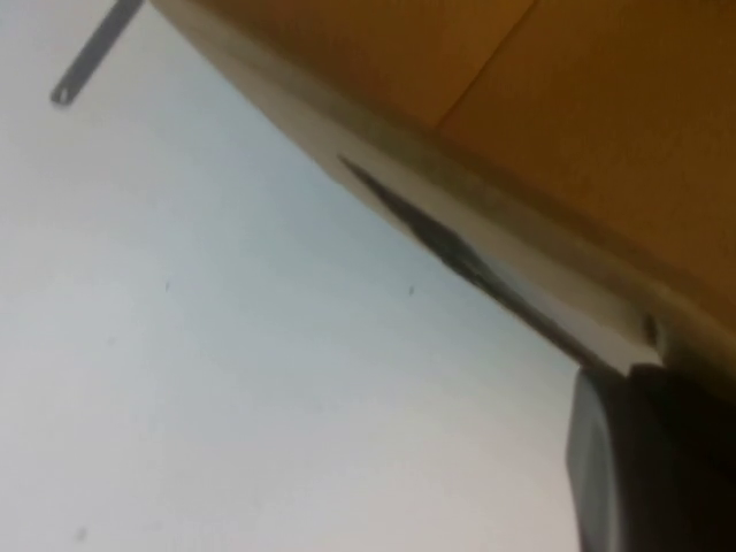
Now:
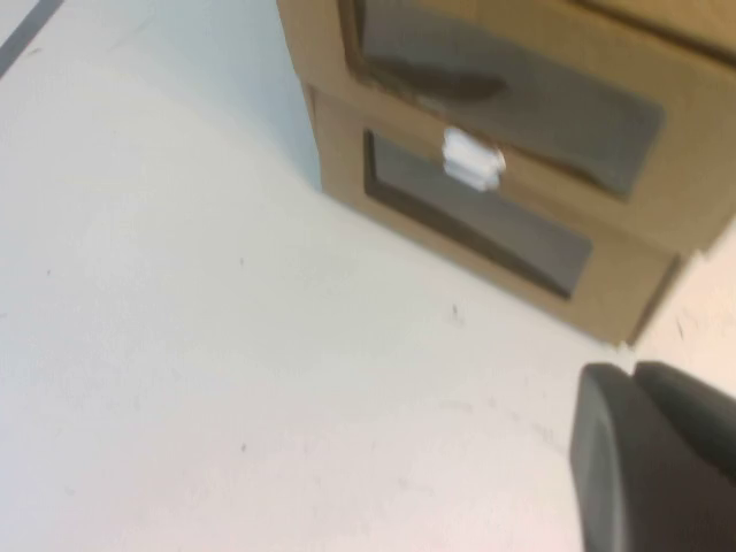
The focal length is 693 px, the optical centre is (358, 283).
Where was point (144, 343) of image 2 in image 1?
[278, 404]
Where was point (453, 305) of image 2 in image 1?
out of view
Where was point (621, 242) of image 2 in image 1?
out of view
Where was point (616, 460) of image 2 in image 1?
on the gripper
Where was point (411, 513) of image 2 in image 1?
out of view
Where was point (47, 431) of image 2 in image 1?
[152, 514]
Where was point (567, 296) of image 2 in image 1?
out of view
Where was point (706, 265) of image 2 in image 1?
out of view
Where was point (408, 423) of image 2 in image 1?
out of view
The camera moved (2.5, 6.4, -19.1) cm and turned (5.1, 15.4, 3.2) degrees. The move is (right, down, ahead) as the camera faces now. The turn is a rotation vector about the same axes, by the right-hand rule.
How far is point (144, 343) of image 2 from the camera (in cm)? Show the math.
In image 1: (278, 404)
Lens distortion: small
Without the rotation = (278, 404) rotated by (-5.1, -15.4, -3.2) degrees = (84, 490)
Shift in y = 490 - 343 = 147 px
Pixels from centre = 490 - 283 = 207 px
Depth = (focal length * move down - pixels from centre * move ahead) / shift = (693 * 6.4 - 207 * (-19.1)) / 147 = (4435.2 - (-3953.7)) / 147 = 8388.9 / 147 = 57.1 cm
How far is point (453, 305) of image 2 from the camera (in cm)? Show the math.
In image 1: out of view, so can't triangulate
Depth by eye ≈ 55.3 cm
